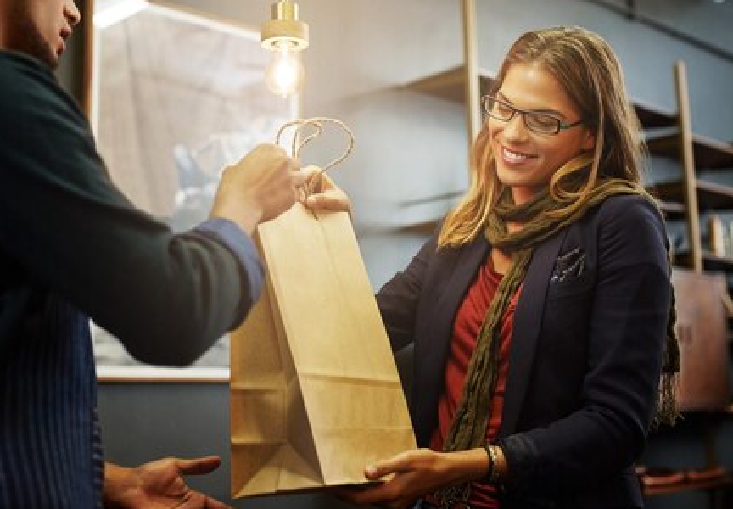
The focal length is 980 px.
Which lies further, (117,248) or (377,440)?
(377,440)

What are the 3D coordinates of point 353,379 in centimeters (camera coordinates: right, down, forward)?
(-2, 19, 151)

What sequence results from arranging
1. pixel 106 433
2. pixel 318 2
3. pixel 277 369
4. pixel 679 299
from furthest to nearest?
1. pixel 679 299
2. pixel 318 2
3. pixel 106 433
4. pixel 277 369

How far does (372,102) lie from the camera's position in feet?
13.6

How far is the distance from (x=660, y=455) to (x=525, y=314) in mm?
4126

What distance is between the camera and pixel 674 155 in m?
5.91

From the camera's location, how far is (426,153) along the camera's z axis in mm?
4384

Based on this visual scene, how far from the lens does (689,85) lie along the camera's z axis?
248 inches

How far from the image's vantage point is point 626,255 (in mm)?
1703

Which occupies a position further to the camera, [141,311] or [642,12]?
[642,12]

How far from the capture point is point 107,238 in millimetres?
935

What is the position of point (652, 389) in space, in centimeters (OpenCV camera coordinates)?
(47, 22, 168)

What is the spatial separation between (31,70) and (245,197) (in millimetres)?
310

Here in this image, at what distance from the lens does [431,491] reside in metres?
1.55

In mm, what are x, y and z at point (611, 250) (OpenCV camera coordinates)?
(420, -8, 1724)

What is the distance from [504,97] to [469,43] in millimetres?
2280

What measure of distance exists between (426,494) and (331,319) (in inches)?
13.0

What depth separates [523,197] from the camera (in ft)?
6.32

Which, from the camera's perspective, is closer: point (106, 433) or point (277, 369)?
point (277, 369)

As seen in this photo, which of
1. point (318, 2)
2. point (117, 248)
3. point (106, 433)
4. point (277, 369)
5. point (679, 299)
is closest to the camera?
point (117, 248)

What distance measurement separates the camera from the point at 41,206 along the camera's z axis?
36.2 inches

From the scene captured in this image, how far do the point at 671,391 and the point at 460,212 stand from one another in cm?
53

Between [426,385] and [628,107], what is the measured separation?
2.15ft
